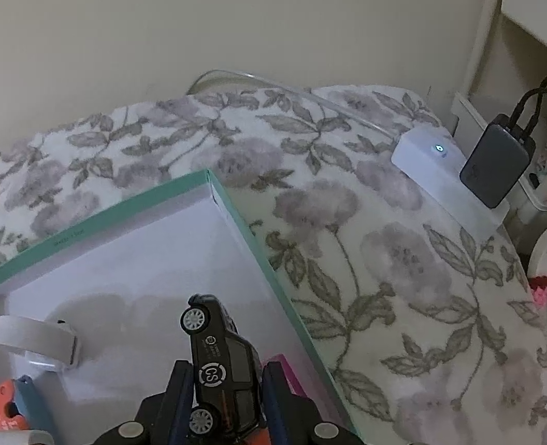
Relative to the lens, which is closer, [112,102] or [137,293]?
[137,293]

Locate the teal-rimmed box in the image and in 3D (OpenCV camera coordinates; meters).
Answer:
[94,224], at (-0.126, -0.003, 0.202)

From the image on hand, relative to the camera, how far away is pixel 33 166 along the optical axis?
0.28 meters

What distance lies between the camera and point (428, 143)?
0.26 metres

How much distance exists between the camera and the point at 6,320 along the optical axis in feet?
0.43

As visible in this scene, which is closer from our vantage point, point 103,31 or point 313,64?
point 103,31

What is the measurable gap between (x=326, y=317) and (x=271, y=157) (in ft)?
0.48

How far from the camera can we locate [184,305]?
190 millimetres

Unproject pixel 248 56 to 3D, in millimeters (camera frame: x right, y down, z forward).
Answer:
(-22, -202, 348)

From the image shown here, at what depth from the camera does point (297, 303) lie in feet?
0.65

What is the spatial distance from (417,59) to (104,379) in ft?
1.62

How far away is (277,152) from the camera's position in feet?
0.91

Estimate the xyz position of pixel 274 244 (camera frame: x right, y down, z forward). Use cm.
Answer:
(0.1, 1.5, 22.3)

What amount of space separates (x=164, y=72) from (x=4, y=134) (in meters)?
0.24

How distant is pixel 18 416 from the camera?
0.384 feet

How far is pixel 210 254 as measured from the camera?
0.21 metres

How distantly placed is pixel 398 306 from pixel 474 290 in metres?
0.07

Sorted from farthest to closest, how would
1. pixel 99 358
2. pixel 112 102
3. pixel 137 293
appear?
1. pixel 112 102
2. pixel 137 293
3. pixel 99 358
